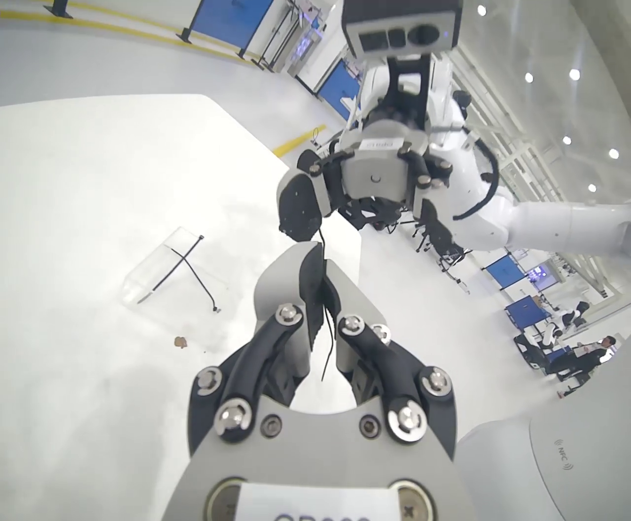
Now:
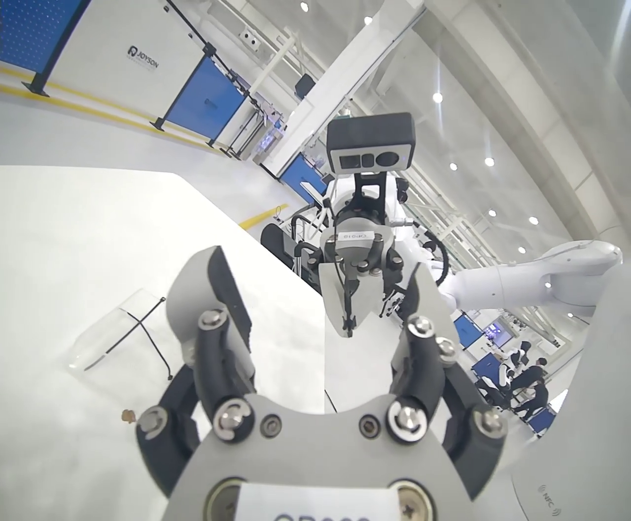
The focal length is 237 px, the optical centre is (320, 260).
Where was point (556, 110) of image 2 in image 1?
out of view
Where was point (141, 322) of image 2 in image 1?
[184, 258]
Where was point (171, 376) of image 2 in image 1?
[215, 308]
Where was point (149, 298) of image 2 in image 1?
[189, 236]
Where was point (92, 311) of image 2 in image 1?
[138, 248]
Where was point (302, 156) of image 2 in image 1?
[344, 63]
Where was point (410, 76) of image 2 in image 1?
out of view
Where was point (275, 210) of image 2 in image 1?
[312, 133]
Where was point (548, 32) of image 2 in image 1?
out of view
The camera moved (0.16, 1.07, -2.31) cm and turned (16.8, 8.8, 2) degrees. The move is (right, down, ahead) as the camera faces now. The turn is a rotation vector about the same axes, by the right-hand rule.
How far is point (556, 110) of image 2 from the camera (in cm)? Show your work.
Same point in image 1: out of view, so can't triangulate
Depth ~ 320.6 cm
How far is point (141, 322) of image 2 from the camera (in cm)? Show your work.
Same point in image 1: (184, 258)
Lens distortion: too large to triangulate
Depth ~ 27.6 cm
